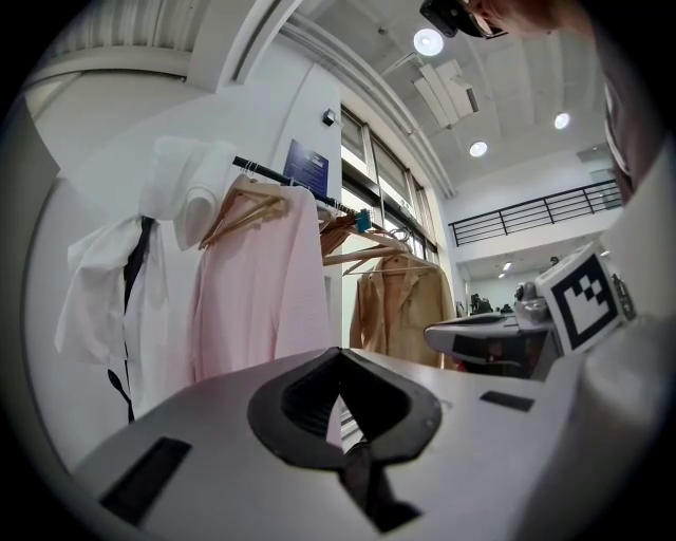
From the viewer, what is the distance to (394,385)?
0.201ft

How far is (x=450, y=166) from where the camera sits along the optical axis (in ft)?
10.858

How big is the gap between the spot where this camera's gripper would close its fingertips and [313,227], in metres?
0.160

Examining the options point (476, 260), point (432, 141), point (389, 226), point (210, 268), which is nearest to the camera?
point (210, 268)

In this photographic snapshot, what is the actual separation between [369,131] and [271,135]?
2765 mm

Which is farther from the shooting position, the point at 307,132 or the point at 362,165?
the point at 362,165

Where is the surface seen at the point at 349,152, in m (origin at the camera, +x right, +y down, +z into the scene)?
(0.169, -1.807, 2.133)

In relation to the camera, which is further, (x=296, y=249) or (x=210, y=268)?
(x=210, y=268)

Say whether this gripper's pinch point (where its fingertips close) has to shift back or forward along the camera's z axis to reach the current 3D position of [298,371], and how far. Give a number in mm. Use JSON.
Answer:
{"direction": "back", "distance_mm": 36}

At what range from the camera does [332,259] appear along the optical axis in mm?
617

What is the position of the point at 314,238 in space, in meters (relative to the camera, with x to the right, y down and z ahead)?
(-0.032, -0.043, 0.213)

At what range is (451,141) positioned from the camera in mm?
2674

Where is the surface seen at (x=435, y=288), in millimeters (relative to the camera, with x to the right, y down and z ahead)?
(434, 85, 643)

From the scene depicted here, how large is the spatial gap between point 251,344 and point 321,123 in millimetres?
1738

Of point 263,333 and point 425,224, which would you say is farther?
point 425,224

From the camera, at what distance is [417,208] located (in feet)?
10.307

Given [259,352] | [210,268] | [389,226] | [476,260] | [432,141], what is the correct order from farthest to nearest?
[476,260], [432,141], [389,226], [210,268], [259,352]

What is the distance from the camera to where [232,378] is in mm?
61

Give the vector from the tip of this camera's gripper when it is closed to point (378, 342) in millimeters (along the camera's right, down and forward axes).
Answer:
(189, 303, 615)

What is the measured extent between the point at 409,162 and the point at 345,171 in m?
2.590

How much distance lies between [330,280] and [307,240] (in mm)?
693

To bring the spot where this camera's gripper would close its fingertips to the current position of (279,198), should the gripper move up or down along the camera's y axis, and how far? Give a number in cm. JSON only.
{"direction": "up", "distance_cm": 16.3}

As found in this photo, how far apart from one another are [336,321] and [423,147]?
4103 millimetres

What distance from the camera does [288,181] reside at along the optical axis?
443mm

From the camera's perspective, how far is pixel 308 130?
1020mm

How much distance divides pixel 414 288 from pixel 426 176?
4.019 m

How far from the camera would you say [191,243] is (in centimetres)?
26.6
